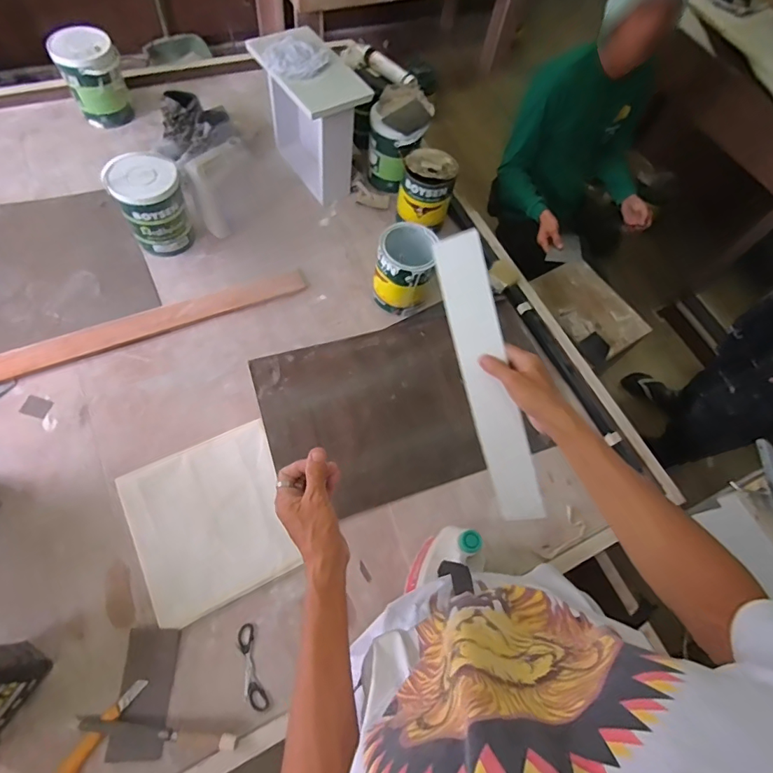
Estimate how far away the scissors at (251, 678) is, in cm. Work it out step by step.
Opposite edges: (242, 625), (260, 712)
True size across the view: about 17.4 cm
Size in pixels = sqrt((260 - 242)^2 + (712 - 625)^2) = 89 px
Focal length: about 460 px
Distance from the camera = focal length * true size / size in pixels = 460 * 17.4 / 89 = 89.9 cm
